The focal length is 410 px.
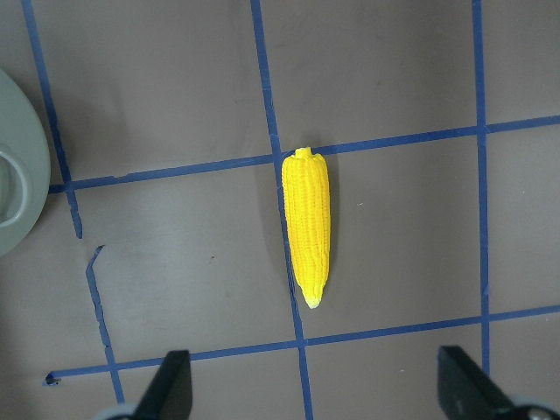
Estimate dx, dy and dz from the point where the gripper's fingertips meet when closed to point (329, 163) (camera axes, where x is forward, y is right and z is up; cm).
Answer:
(31.0, 4.4, 11.4)

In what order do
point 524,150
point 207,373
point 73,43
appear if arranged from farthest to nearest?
point 207,373, point 524,150, point 73,43

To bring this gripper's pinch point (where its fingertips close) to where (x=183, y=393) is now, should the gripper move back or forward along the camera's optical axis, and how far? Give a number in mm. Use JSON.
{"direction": "back", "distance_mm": 25}

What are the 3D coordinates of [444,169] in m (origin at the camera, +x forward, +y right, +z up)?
(0.474, 0.190, 0.049)

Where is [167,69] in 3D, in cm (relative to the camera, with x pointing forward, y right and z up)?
(44.5, -12.5, 15.6)

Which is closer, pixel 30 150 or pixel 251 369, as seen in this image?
pixel 30 150

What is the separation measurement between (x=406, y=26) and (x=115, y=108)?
0.333 meters

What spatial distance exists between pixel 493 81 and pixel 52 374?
25.35 inches

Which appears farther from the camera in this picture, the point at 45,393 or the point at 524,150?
the point at 45,393

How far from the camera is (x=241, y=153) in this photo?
466 mm

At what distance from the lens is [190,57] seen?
17.44 inches

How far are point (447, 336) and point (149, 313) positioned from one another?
379mm

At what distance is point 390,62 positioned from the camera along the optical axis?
0.448 meters

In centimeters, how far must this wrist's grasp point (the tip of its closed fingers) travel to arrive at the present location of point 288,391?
41.3

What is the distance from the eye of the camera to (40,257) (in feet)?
1.602

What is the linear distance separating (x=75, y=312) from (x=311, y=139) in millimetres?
360

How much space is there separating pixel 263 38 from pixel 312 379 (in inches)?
16.55

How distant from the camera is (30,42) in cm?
43.6

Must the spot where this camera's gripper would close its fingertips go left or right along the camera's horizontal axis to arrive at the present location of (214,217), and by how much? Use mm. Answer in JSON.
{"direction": "left", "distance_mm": 91}

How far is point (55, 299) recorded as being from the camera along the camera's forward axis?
19.68 inches

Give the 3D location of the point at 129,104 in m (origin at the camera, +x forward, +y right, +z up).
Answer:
(0.452, -0.168, 0.119)

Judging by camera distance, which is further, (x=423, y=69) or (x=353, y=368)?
(x=353, y=368)

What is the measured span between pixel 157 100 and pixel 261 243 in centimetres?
20.2

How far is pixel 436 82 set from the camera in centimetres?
45.3

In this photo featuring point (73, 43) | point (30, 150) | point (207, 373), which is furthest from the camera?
point (207, 373)

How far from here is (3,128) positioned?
0.392 meters

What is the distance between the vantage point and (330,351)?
522mm
